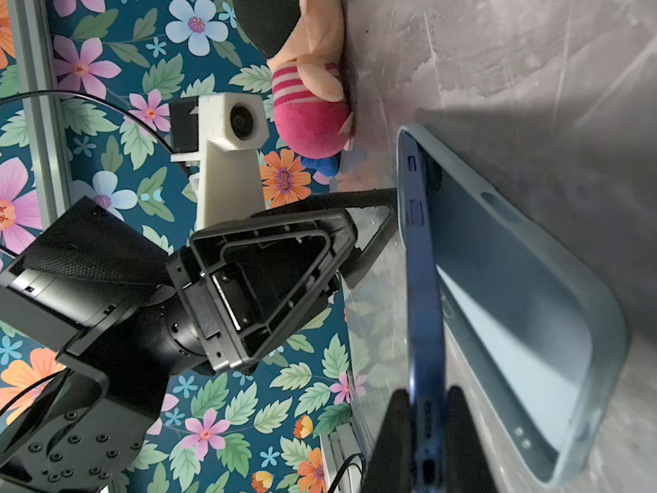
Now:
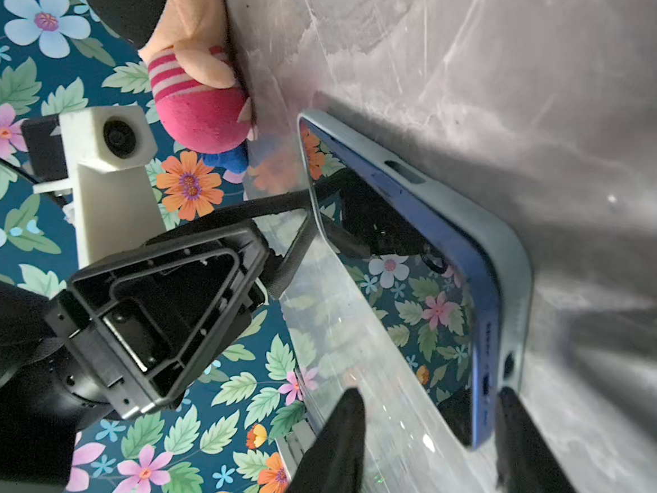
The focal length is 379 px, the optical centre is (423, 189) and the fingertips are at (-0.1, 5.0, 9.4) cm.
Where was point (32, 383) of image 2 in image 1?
[146, 324]
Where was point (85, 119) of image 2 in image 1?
[218, 102]
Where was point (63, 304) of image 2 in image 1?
[182, 258]
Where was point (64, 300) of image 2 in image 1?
[183, 255]
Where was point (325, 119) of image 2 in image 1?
[432, 144]
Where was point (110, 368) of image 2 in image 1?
[210, 321]
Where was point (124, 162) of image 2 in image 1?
[242, 143]
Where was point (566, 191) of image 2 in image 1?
out of view
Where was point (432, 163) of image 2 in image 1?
[543, 219]
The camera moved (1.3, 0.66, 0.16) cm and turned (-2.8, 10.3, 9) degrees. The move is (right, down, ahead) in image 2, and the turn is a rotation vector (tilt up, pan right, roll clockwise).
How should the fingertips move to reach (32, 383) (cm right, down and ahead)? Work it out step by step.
Match in image 1: (146, 324)
Lens distortion: small, but non-square pixels can throw off triangulation
Depth ≈ 19.6 cm
Right of the camera ≈ -20.3 cm
Down from the camera ≈ 9.4 cm
From the fingertips = (right, down, depth) − fingertips = (-20.3, 9.4, 19.6) − (-0.1, 5.0, 9.4) = (-20.2, 4.4, 10.2) cm
Is that point where the fingertips would close? no
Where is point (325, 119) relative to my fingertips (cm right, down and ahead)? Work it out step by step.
Match in image 1: (432, 144)
Lens distortion: small
With the camera's turn undone = (432, 144) rotated by (2.8, -10.3, -9) degrees = (355, 129)
Shift in x = 355 − 325 = 30 px
Pixels from centre = 355 − 423 = -68 px
Depth = (focal length × move right − pixels from centre × move ahead) / shift = (379 × 1.3 − (-68) × 0.16) / 30 = (492.7 − (-10.88)) / 30 = 503.58 / 30 = 16.8 cm
Right of the camera ≈ -4.4 cm
Down from the camera ≈ -2.9 cm
From the fingertips = (right, down, depth) − fingertips = (-4.4, -2.9, 16.8) − (-0.1, 5.0, 9.4) = (-4.3, -7.9, 7.4) cm
Is that point where the fingertips would close? no
